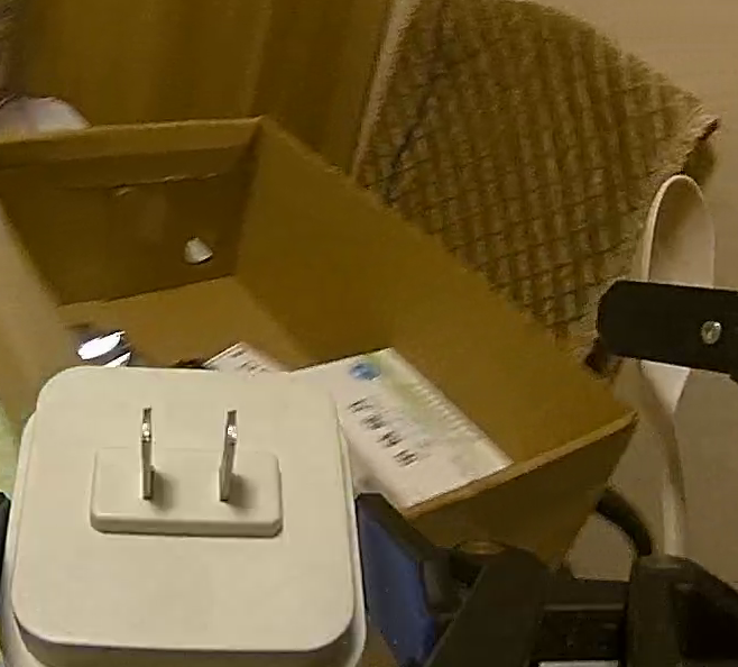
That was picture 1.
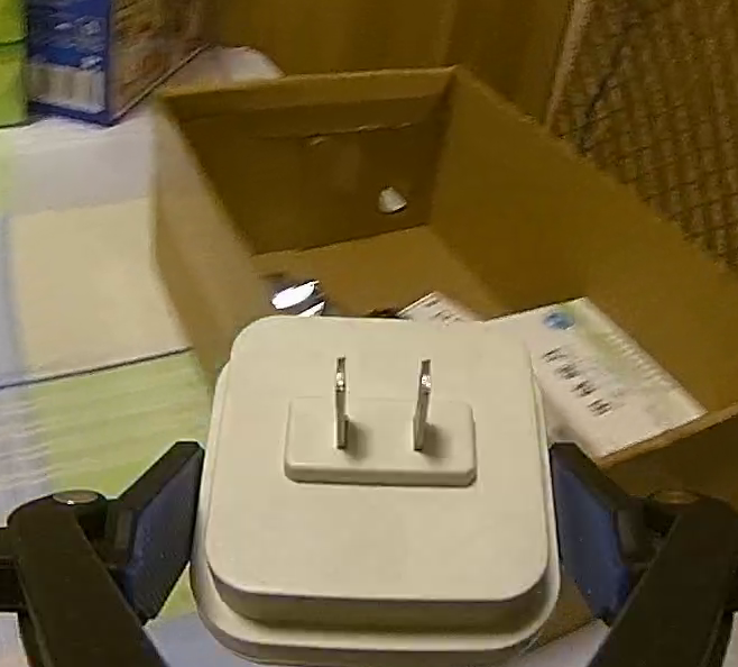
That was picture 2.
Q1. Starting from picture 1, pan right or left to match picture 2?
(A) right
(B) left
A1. (B) left

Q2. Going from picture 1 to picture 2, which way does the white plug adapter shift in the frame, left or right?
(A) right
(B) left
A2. (A) right

